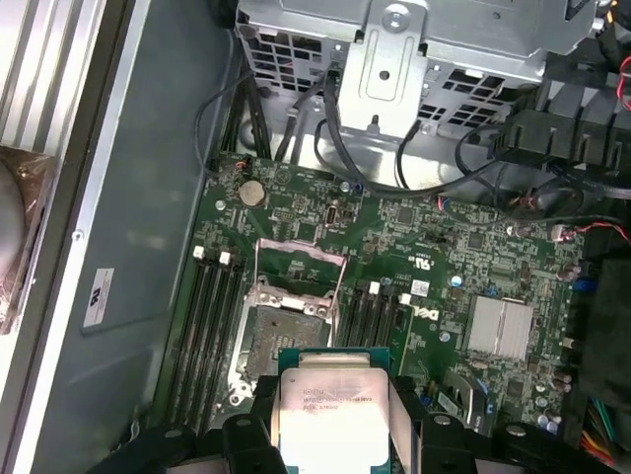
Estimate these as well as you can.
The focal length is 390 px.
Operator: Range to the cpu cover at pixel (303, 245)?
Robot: Estimated at 0.310 m.
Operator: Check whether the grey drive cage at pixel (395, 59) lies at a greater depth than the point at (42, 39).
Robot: No
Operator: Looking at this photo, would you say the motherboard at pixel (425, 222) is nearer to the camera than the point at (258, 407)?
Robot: No
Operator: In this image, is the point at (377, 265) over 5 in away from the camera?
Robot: Yes
